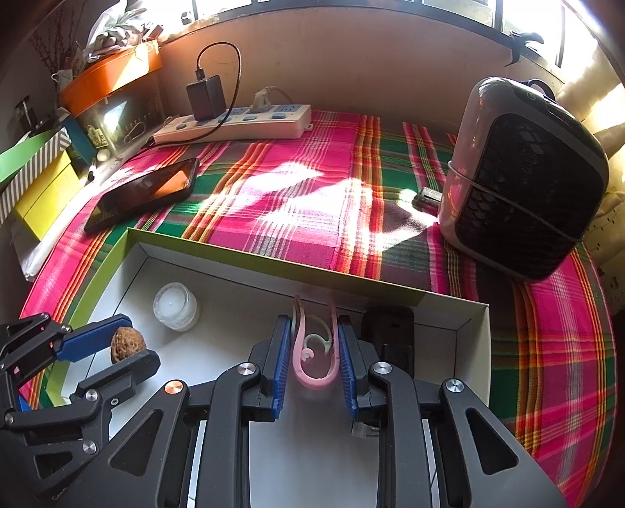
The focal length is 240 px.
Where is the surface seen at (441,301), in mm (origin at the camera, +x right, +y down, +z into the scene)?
(64, 19, 105)

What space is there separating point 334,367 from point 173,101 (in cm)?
61.1

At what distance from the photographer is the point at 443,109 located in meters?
0.295

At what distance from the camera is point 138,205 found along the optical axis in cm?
20.0

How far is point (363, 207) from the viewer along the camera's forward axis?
192 mm

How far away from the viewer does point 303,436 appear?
0.099 meters

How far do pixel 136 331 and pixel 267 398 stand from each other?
0.098 m

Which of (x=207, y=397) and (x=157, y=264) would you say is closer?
(x=207, y=397)

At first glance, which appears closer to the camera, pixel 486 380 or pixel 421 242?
pixel 486 380

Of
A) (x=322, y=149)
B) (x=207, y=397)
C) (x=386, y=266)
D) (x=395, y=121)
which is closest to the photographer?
(x=207, y=397)

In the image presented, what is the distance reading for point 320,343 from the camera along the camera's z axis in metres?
0.119

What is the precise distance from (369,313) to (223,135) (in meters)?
0.299

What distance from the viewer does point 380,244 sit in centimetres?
16.9

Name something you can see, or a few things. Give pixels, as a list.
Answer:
- pink looped plastic hook (313, 362)

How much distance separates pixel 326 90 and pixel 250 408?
0.443 metres

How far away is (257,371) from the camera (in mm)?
77

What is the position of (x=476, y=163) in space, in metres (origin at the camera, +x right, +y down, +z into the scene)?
(0.096, -0.057, 0.106)

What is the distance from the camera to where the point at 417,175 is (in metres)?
0.225
